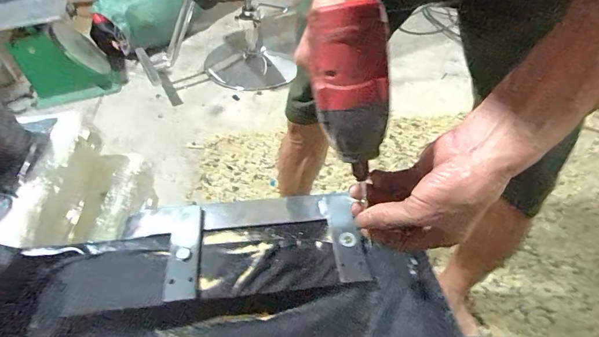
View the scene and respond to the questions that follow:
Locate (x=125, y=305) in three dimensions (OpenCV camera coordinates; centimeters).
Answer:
(-17.5, 13.8, 35.6)

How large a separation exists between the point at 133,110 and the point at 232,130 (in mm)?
439

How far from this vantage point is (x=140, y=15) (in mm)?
1719

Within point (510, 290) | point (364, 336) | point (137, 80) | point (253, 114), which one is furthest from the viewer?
point (137, 80)

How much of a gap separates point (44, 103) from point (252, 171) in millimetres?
1015

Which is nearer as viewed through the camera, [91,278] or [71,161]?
[91,278]

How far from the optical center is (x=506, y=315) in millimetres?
809

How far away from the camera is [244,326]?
0.366 meters

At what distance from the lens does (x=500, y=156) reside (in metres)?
0.254

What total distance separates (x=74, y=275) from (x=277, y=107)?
3.971ft

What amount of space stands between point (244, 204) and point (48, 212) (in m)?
0.327

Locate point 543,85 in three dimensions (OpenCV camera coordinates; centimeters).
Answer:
(17.1, -5.8, 24.7)

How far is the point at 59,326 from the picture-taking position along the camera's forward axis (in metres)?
0.351

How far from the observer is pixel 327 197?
1.483ft

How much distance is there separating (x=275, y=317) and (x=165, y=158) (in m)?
1.101

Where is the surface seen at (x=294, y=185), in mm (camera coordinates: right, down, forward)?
(-11, 38, 791)

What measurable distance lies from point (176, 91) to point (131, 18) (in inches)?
17.74

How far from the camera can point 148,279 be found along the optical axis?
37.2cm

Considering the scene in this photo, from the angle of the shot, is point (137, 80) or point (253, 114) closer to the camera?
point (253, 114)

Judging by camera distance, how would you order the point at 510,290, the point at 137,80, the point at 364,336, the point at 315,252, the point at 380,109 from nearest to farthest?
the point at 380,109, the point at 364,336, the point at 315,252, the point at 510,290, the point at 137,80

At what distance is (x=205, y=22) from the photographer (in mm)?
2046

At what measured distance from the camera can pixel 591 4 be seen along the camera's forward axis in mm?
239

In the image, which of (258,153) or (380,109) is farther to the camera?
(258,153)
